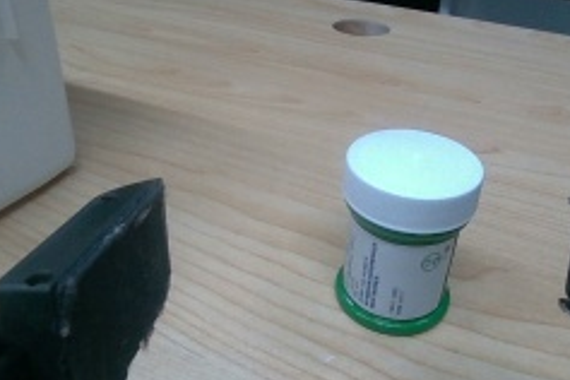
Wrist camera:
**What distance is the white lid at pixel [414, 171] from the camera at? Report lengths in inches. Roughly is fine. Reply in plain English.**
The camera is separated from the white lid at pixel [414, 171] by 6 in.

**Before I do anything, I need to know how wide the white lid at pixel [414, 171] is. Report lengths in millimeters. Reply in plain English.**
The white lid at pixel [414, 171] measures 39 mm across.

